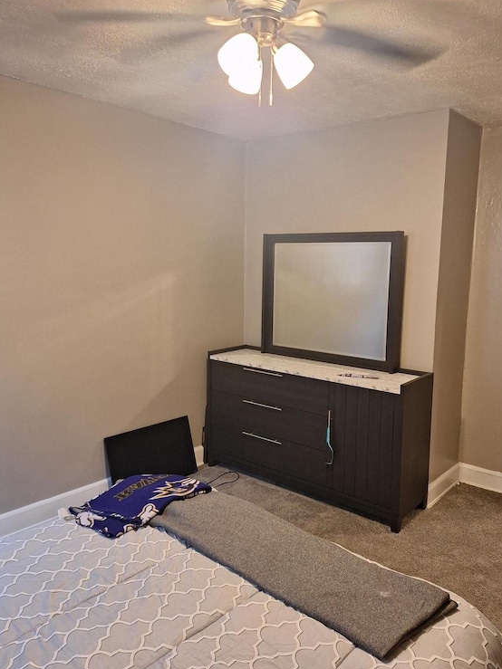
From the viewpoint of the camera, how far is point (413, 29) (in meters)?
1.96

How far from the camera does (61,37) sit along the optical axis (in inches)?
83.3

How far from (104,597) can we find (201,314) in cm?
235

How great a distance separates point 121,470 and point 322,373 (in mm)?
1372

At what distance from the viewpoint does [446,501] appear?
337 centimetres

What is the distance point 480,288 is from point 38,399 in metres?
2.82

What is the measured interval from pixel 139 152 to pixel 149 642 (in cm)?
270

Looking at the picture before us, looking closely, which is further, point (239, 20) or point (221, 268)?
point (221, 268)

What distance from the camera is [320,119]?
3.26 m

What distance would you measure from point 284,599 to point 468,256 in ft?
8.59

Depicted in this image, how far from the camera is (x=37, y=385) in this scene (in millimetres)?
2905

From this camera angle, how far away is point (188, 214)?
11.9ft

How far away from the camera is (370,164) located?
3350mm

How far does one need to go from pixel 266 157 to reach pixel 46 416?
2.32m

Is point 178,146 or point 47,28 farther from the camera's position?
point 178,146

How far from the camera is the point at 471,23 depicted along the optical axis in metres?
1.90

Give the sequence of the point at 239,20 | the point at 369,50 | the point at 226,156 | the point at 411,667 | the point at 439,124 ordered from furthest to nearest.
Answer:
the point at 226,156
the point at 439,124
the point at 369,50
the point at 239,20
the point at 411,667

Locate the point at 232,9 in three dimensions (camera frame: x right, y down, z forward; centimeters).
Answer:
(-6, -106, 173)

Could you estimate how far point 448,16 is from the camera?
1.85m

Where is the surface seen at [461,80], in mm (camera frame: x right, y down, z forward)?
(999, -1207, 2513)

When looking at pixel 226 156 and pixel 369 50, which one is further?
pixel 226 156

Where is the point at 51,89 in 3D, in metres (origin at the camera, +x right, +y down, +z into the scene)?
(-1.05, -1.29, 2.79)

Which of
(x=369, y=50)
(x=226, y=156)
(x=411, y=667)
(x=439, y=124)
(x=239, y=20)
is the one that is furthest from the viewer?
(x=226, y=156)
